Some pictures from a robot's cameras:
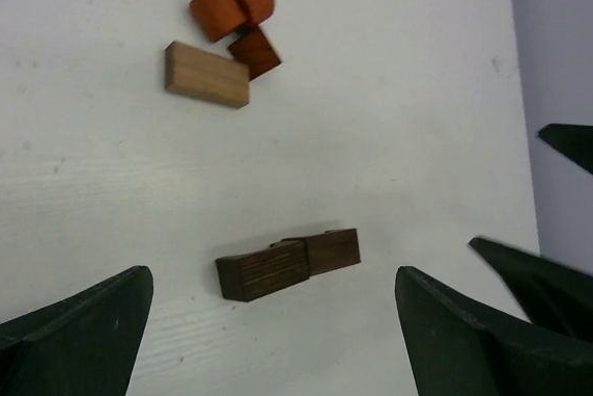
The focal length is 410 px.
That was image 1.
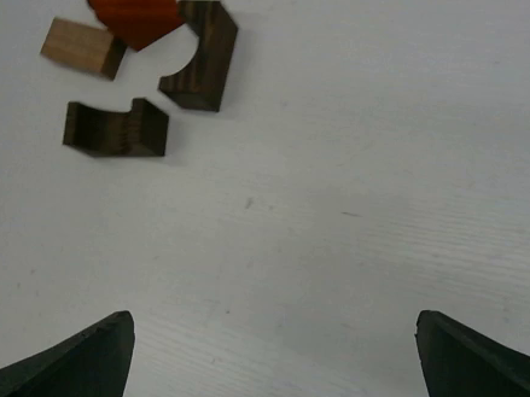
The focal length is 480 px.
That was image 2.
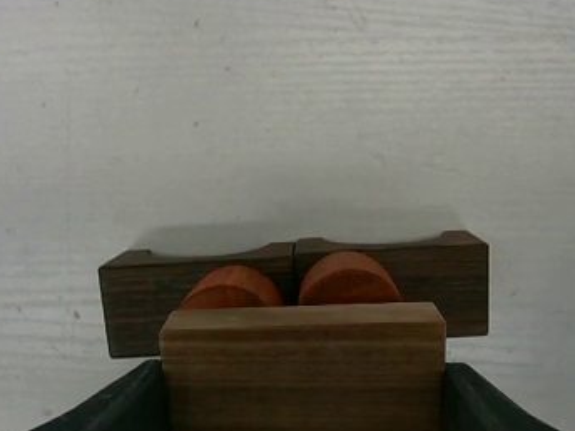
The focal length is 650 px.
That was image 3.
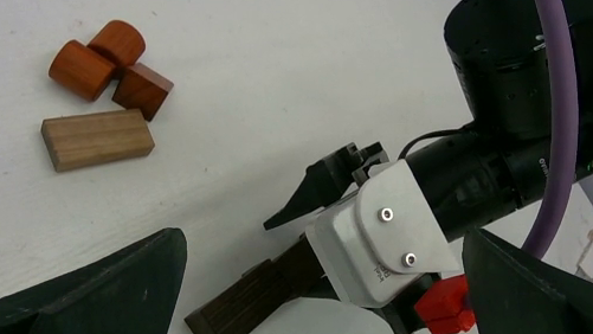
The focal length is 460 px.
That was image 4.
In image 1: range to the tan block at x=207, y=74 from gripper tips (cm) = 18.9
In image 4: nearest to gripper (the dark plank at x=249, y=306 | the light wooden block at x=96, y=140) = dark plank
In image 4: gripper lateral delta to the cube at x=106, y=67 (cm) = left by 14.6
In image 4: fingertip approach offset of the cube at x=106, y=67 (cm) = 17.7
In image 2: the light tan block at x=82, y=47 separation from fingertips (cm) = 27.2
